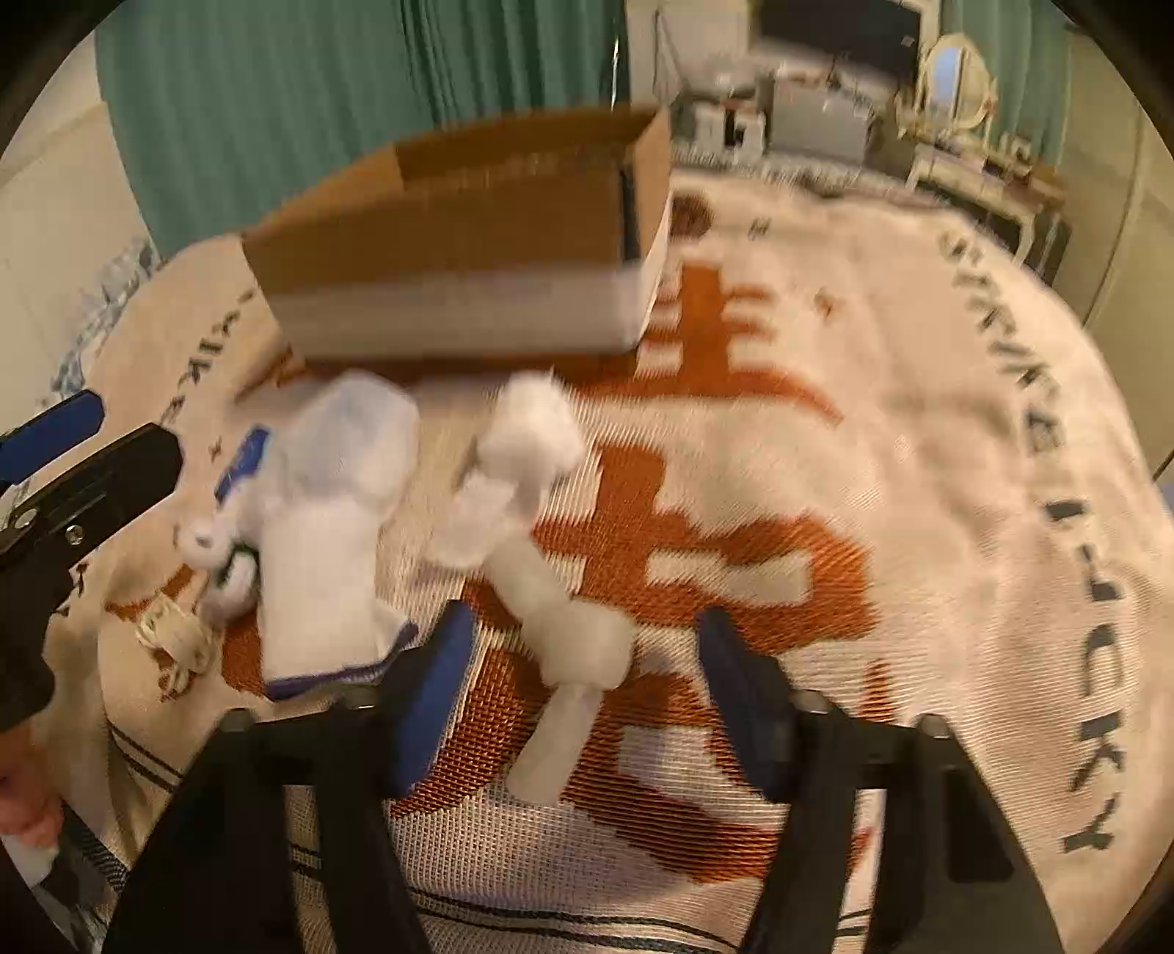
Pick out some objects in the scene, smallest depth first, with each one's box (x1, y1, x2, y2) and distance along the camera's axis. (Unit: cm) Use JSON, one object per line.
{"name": "white translucent plastic object", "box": [506, 684, 604, 805], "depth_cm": 11.4}
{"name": "white cable bundle", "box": [484, 534, 635, 805], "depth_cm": 12.5}
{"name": "white translucent plastic object", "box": [522, 599, 635, 690], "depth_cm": 12.6}
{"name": "white translucent plastic object", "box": [258, 371, 419, 515], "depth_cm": 14.8}
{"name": "white translucent plastic object", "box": [484, 534, 569, 623], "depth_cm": 15.1}
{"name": "cardboard box", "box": [244, 108, 670, 366], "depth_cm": 15.6}
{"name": "white cable bundle", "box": [429, 372, 586, 572], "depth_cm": 15.7}
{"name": "white translucent plastic object", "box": [477, 372, 586, 491], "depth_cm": 15.7}
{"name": "white translucent plastic object", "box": [428, 470, 529, 572], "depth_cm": 16.3}

